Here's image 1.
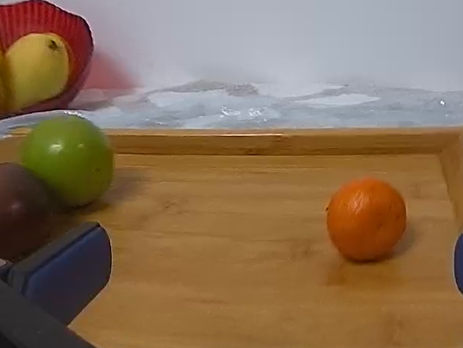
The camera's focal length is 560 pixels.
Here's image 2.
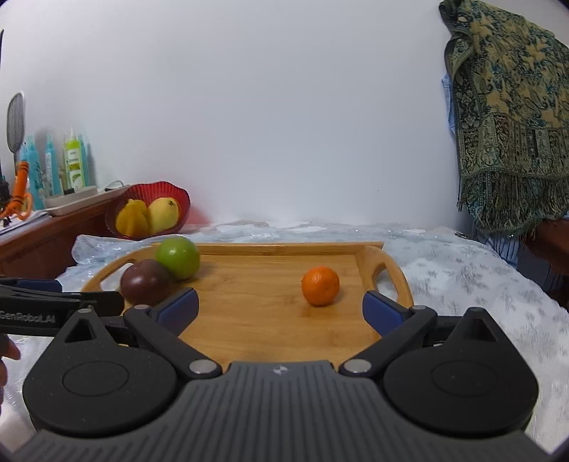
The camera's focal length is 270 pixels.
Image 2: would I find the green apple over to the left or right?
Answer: left
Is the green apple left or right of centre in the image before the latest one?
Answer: left
